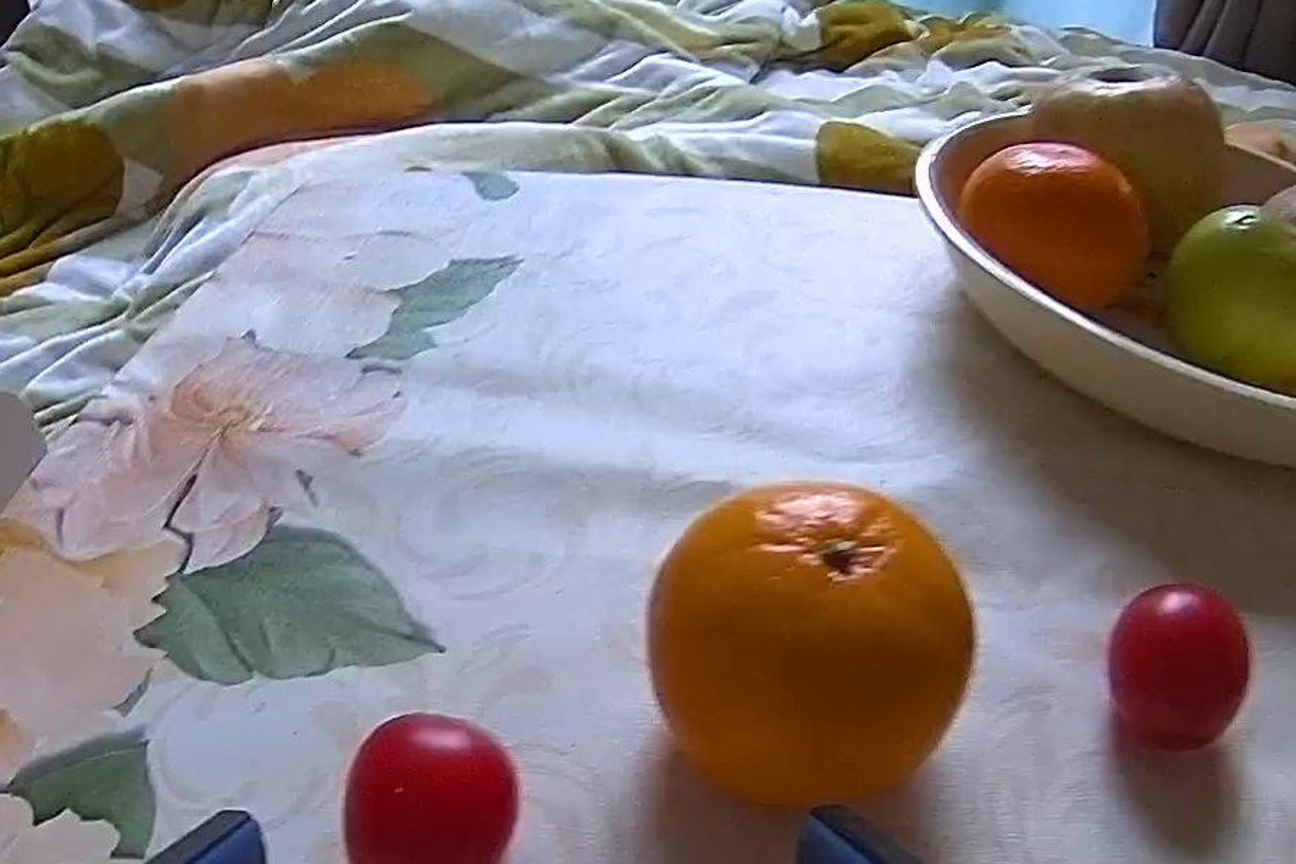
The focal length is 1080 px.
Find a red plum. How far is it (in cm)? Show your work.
Location: (431, 810)
Endpoints: (342, 809), (516, 825)
Size in the image = sqrt((516 - 342)^2 + (825 - 809)^2) = 175 px
True size: about 2.9 cm
Depth = focal length * true size / size in the image = 1080 * 2.9 / 175 = 17.9 cm
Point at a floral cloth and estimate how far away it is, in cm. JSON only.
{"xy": [533, 327], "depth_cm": 30.9}
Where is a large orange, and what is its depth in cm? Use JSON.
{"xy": [810, 642], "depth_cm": 16.1}
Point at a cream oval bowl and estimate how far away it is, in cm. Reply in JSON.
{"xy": [1181, 399], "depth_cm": 22.4}
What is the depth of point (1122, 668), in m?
0.182
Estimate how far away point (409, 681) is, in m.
0.216
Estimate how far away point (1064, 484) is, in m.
0.241
